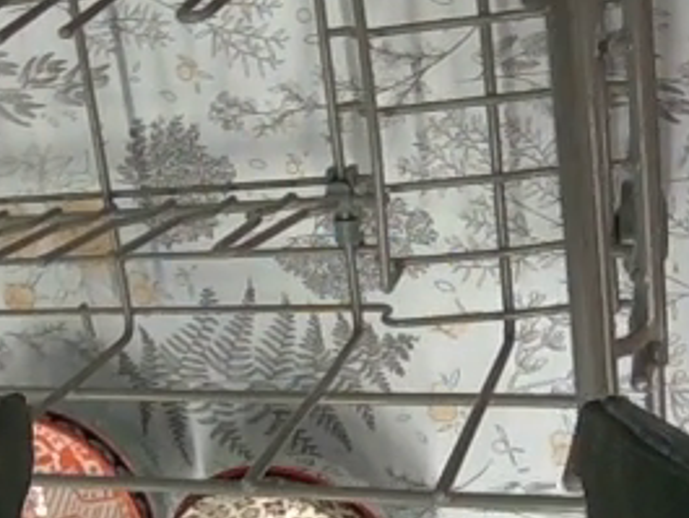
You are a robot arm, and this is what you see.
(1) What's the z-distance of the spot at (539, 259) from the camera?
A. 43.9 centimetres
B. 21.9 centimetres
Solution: A
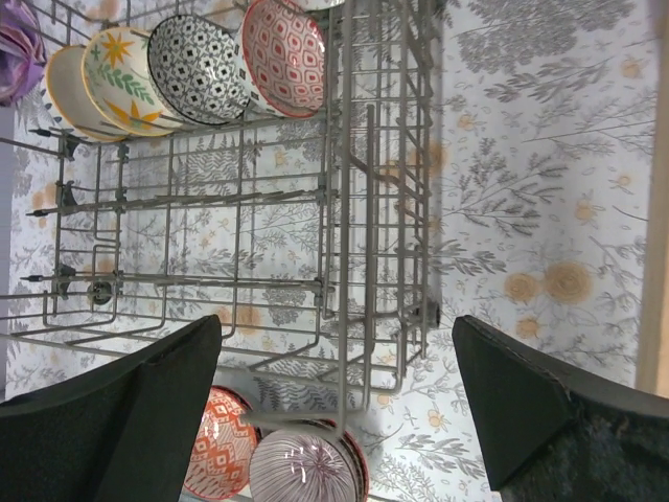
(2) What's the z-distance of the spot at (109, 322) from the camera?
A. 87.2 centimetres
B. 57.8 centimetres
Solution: B
